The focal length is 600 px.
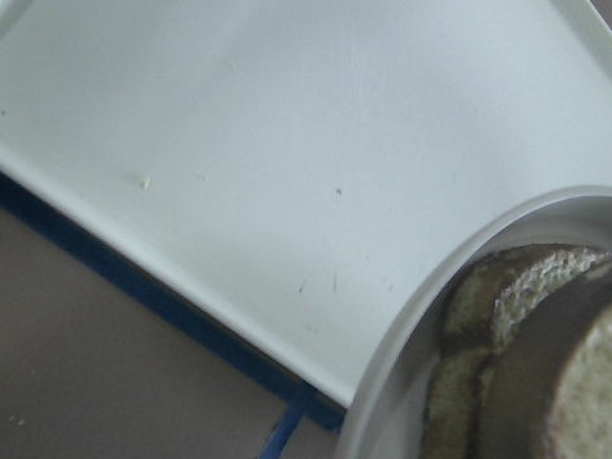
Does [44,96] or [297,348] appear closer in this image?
[44,96]

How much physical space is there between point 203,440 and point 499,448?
13.8 centimetres

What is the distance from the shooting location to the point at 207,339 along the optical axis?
0.824ft

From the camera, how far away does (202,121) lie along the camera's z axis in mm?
249

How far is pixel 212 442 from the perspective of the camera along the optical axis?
252mm

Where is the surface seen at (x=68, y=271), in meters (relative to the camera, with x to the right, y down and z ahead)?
(-0.091, 0.016, 0.224)

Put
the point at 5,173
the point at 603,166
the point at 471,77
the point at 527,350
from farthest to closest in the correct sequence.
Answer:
the point at 603,166, the point at 471,77, the point at 5,173, the point at 527,350

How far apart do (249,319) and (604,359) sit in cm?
14.6

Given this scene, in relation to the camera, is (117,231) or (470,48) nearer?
(117,231)

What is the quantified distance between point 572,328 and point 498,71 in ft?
0.70

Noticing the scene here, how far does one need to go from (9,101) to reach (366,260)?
0.550 ft

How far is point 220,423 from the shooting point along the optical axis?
0.25 metres

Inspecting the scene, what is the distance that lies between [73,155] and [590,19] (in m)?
0.31

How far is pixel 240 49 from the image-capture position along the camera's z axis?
258 millimetres

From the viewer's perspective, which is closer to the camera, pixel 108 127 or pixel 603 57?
pixel 108 127

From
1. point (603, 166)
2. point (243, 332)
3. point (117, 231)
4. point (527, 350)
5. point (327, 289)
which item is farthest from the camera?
point (603, 166)

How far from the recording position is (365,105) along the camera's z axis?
0.29 meters

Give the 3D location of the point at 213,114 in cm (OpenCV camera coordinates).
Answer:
(-3.9, -4.8, 25.2)

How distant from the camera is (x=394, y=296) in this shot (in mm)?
297

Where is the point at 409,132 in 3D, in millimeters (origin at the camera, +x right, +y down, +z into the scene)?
(52, -48, 303)

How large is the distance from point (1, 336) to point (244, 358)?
9.8 cm

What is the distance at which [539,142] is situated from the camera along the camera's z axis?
348 millimetres

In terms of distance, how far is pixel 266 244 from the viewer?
0.863 feet
